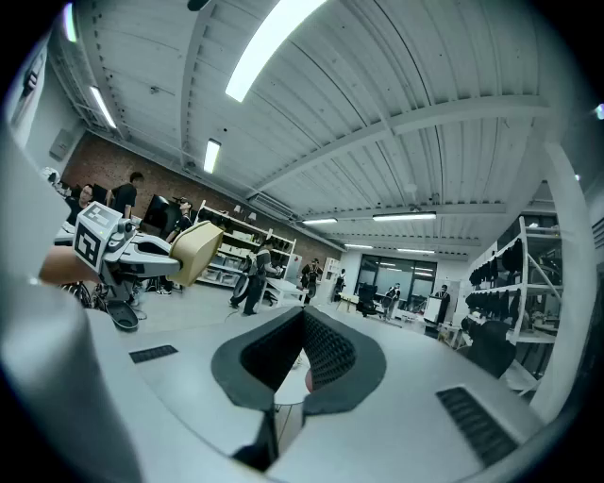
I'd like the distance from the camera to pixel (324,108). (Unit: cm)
Close to 132.1 cm.
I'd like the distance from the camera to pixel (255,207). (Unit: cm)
Close to 476.8 cm.
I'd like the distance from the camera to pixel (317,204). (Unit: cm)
Close to 408.1 cm.
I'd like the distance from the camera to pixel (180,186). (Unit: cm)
Close to 327.7 cm.
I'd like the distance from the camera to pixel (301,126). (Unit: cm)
Close to 168.8 cm.
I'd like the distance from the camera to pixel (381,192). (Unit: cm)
Close to 259.7 cm.
